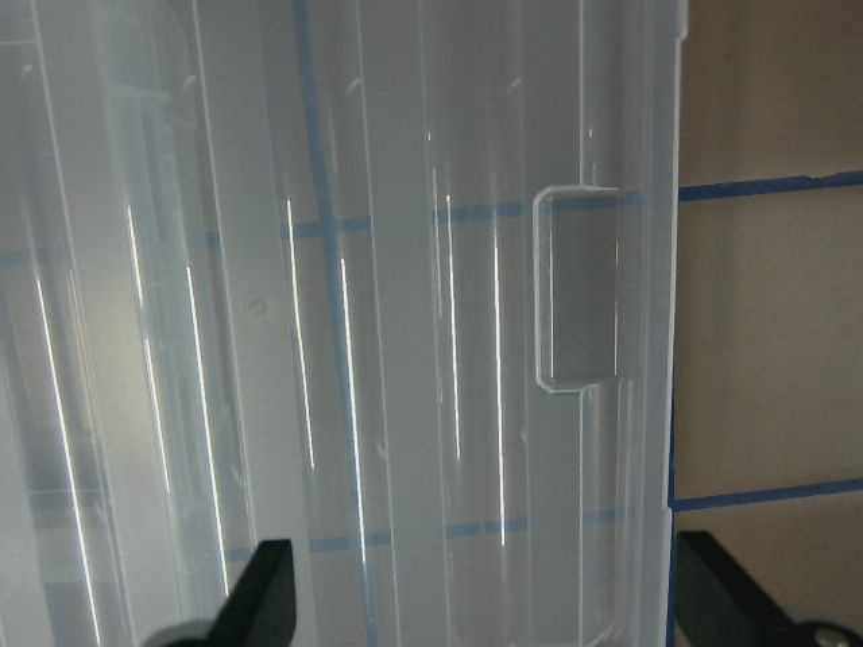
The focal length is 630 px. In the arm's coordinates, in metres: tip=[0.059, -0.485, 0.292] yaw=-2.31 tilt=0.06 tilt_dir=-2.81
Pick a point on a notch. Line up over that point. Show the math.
Notch: pixel (584, 290)
Spot straight below the gripper: (432, 352)
Offset right in the image ≈ 0.110 m
Offset up in the image ≈ 0.042 m
Image right, in the arm's axes = (cos(yaw), sin(yaw)) = (cos(-2.31), sin(-2.31)) = (-0.674, -0.739)
Image up, in the arm's axes = (-sin(yaw), cos(yaw)) = (0.739, -0.674)
Move = offset right × image right + offset up × image up = 0.110 × (-0.674, -0.739) + 0.042 × (0.739, -0.674) = (-0.043, -0.110) m
Goal = tip + move = (0.059, -0.485) + (-0.043, -0.110) = (0.016, -0.595) m
Distance to move = √((-0.043)² + (-0.110)²) = 0.118 m
Already lined up (within 0.02 m)? 0.118 ≥ 0.02, so no
